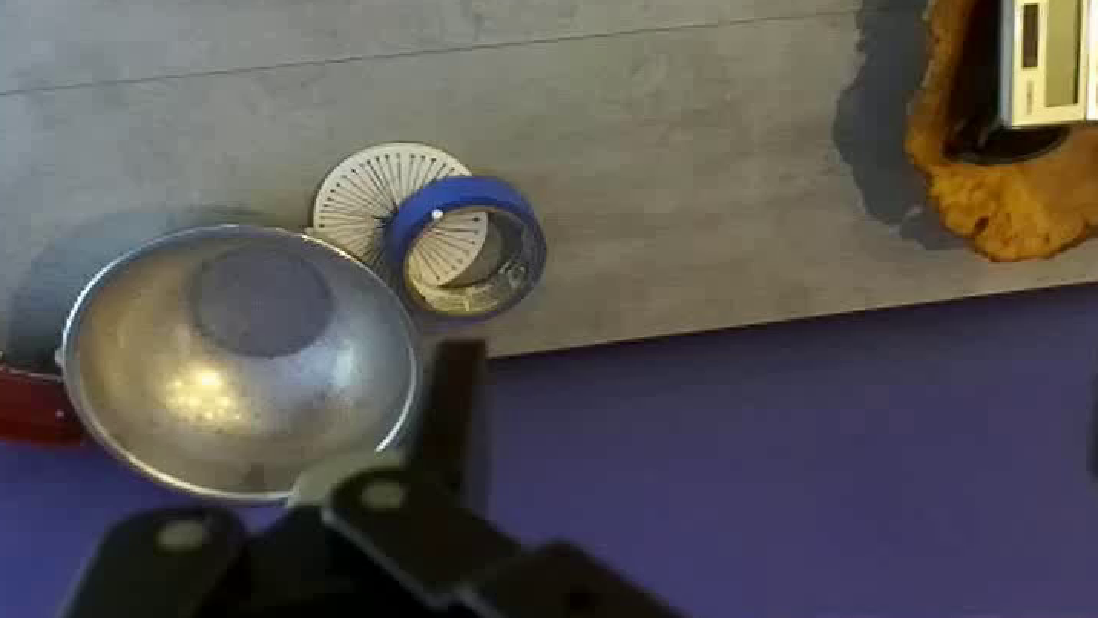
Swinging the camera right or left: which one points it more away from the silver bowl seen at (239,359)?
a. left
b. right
b. right
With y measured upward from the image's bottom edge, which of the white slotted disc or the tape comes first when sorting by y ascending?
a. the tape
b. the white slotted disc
a. the tape
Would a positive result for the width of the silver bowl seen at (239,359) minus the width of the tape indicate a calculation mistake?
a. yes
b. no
b. no
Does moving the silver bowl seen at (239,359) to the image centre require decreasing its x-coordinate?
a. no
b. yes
a. no
